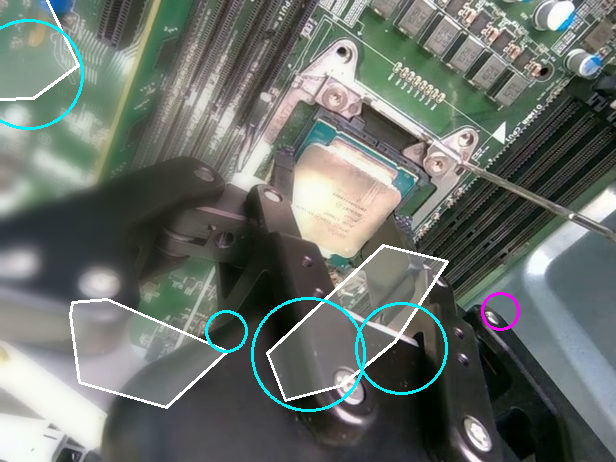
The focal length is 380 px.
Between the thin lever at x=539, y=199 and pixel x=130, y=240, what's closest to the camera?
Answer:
pixel x=130, y=240
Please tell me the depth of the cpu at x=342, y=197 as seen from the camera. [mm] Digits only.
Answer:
146
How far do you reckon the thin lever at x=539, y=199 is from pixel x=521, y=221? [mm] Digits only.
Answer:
58
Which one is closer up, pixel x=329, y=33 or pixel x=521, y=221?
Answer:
pixel x=329, y=33
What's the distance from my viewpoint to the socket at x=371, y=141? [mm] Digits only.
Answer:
141
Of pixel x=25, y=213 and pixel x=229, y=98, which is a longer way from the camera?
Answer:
pixel x=229, y=98
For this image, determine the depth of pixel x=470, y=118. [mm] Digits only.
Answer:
139
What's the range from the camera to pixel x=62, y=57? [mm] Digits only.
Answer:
132
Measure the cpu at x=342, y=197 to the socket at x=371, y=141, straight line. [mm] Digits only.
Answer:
24
